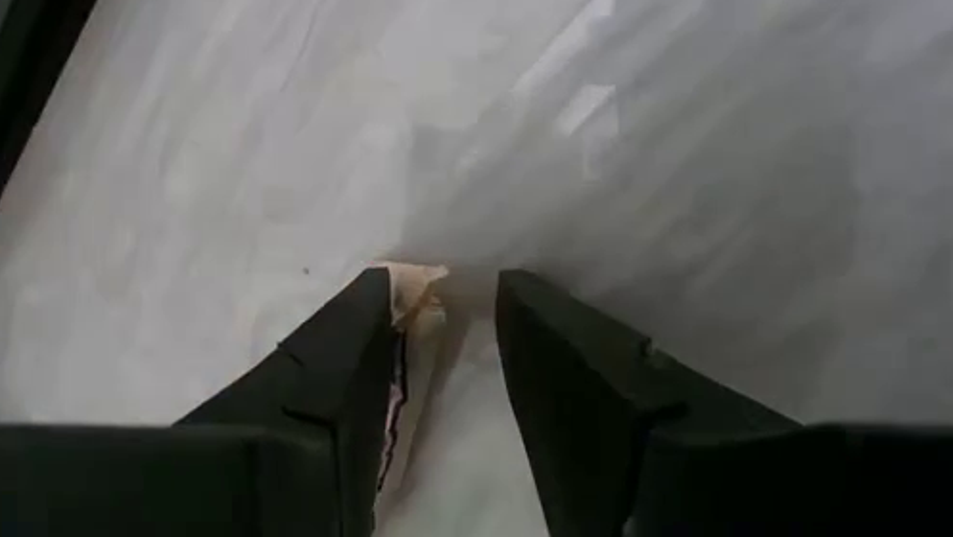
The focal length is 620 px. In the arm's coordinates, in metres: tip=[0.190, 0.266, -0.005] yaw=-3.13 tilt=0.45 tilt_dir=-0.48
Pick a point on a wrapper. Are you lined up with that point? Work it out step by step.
Wrapper: pixel (420, 279)
Where the gripper would land: (448, 306)
Error right in the picture ≈ -0.004 m
Error up in the picture ≈ 0.005 m
Picture right, in the arm's axes = (cos(yaw), sin(yaw)) = (cos(-3.13), sin(-3.13)) = (-1.000, -0.012)
Picture up, in the arm's axes = (-sin(yaw), cos(yaw)) = (0.012, -1.000)
Move = error right * picture right + error up * picture up = -0.004 * (-1.000, -0.012) + 0.005 * (0.012, -1.000) = (0.004, -0.005) m
Goal = tip + move = (0.190, 0.266) + (0.004, -0.005) = (0.194, 0.261) m
Distance to move = sqrt(0.004^2 + (-0.005)^2) = 0.006 m
Lined up (within 0.02 m)? 0.006 < 0.02, so yes
